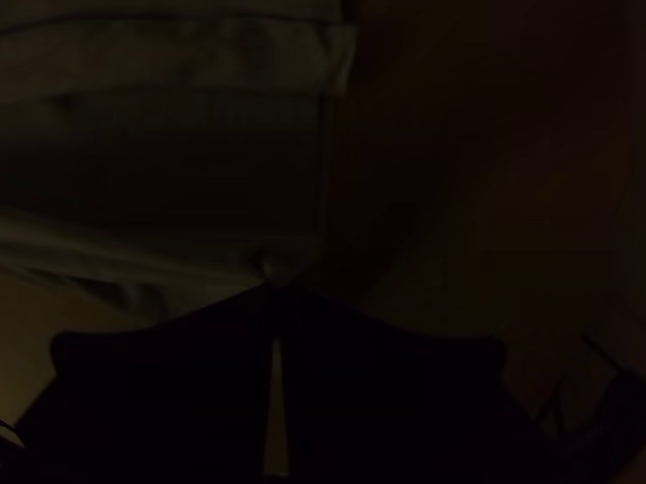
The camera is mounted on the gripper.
How far is point (183,167) from me, looking through this camera, in centimeters?
Around 16 centimetres
Which is farther out, point (350,294) or point (127,256)?
Point (350,294)
Please compute the straight-line distance between point (350,294) and point (387,149). Report lengths in centimeters.
Around 9 centimetres
How much is the distance from point (183,167) to point (41,233), in centimeters?
Around 10 centimetres
